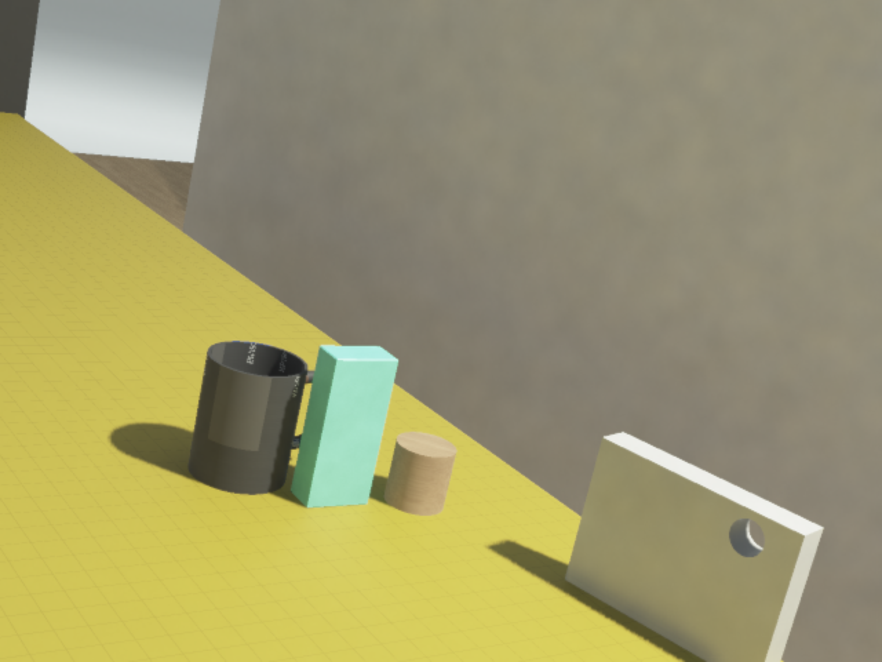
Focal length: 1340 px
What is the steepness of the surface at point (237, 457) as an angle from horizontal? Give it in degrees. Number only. 89
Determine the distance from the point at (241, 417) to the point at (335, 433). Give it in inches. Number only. 2.6
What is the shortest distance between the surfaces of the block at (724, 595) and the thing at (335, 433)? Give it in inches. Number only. 6.1
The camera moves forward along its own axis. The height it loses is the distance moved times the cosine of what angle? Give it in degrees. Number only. 74
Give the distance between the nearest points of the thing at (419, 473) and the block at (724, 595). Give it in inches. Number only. 4.4
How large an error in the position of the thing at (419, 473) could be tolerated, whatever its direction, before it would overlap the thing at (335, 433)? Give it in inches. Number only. 0.7
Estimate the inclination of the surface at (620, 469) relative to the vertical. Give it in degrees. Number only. 0
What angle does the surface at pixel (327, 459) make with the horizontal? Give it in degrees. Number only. 90
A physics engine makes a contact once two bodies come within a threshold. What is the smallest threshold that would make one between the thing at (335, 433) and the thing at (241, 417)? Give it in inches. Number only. 0.3
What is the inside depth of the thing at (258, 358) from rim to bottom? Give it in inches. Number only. 3.4
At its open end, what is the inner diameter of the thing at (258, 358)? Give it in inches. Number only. 2.6
